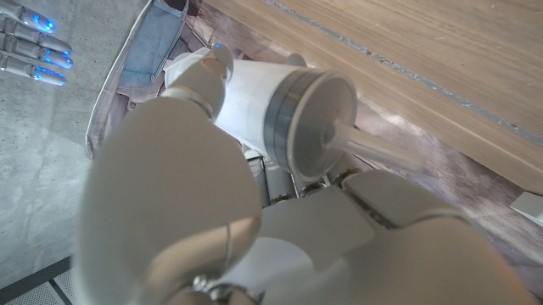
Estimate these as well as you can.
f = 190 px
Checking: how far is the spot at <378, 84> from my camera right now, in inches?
15.4 inches
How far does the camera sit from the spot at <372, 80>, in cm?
39.0 centimetres
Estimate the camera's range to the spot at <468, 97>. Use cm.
24.3 centimetres
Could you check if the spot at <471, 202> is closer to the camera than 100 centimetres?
yes
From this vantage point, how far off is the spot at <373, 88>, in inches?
17.0 inches
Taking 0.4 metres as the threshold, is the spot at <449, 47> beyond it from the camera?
no
